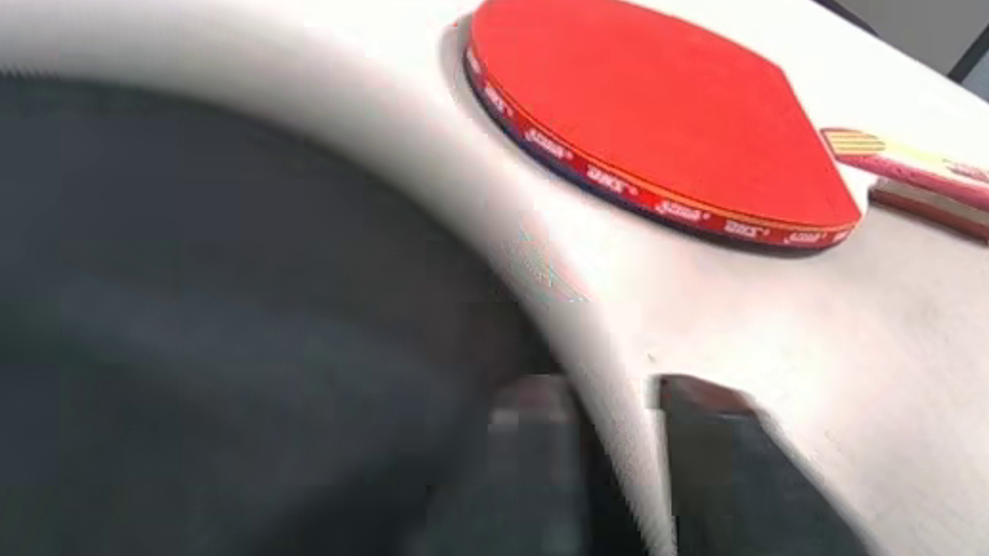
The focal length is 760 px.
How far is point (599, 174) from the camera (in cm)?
26.6
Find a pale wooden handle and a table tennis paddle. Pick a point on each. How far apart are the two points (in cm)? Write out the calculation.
Pale wooden handle: pixel (934, 186), depth ≈ 35.6 cm
Table tennis paddle: pixel (643, 113), depth ≈ 30.6 cm
Difference across the image ≈ 14.6 cm
Depth difference = 35.6 - 30.6 = 5.0 cm
Total distance = √(difference across the image² + depth difference²) = √(14.6² + 5.0²) = 15.4 cm
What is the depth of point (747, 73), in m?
0.386
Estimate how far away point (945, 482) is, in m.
0.230
